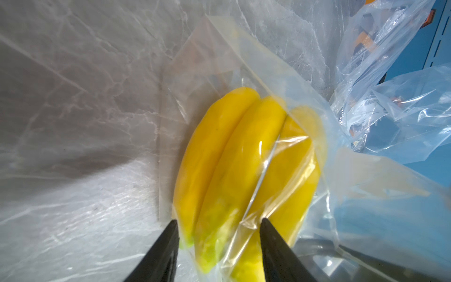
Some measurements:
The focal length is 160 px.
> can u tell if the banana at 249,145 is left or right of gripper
right
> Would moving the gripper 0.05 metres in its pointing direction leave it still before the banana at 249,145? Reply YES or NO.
NO
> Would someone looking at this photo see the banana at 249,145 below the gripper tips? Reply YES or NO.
NO
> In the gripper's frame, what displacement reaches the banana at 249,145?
right: 0.018 metres, then up: 0.041 metres, then forward: 0.023 metres
